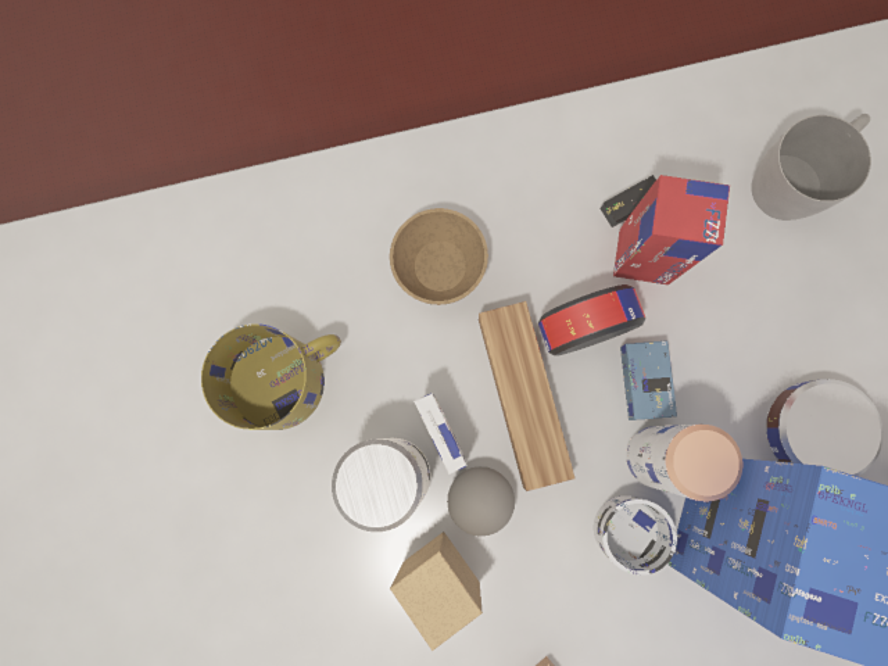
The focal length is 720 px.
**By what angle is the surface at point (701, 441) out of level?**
0°

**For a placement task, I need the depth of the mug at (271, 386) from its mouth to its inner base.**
2.7 in

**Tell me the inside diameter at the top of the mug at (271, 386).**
3.3 in

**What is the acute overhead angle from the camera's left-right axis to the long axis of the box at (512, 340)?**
76°

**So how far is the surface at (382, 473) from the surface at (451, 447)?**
2.4 in

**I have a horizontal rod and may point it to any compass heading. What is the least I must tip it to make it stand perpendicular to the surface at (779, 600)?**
0°

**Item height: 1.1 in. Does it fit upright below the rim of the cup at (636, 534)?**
yep

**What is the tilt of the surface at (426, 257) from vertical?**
89°

